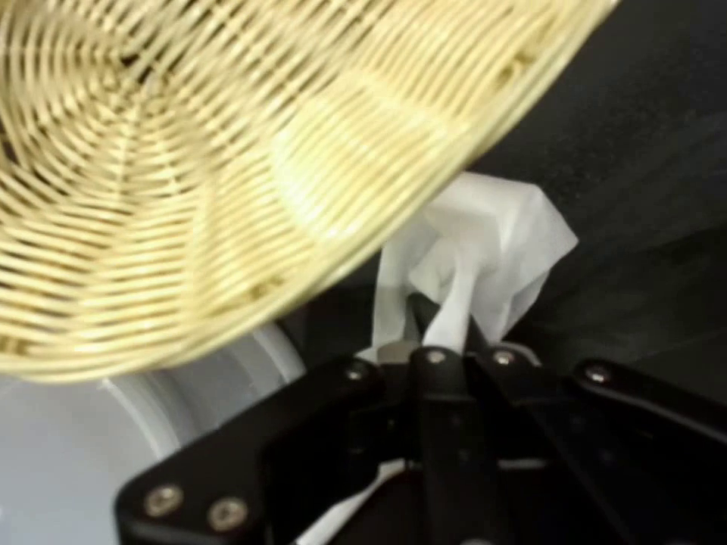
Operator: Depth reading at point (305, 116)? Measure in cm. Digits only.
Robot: 16
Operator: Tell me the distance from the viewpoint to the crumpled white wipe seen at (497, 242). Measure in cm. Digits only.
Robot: 15
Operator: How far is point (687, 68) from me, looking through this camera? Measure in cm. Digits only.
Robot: 17
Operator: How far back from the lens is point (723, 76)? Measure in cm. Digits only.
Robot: 17
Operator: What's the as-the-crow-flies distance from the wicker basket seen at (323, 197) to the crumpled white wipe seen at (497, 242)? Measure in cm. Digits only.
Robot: 5
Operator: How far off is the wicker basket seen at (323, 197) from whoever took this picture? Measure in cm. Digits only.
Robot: 13
